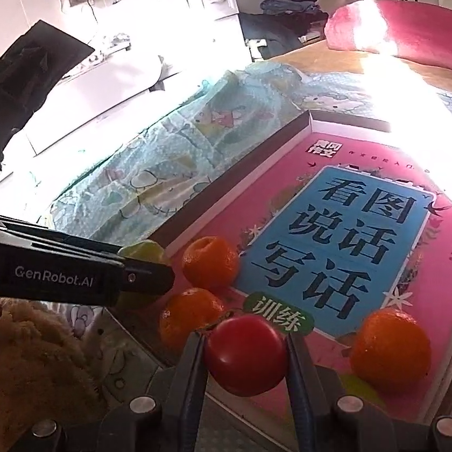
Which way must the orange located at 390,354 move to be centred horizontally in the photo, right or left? Left.
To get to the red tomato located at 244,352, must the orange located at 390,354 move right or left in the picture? Left.
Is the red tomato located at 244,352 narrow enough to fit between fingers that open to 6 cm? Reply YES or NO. YES.
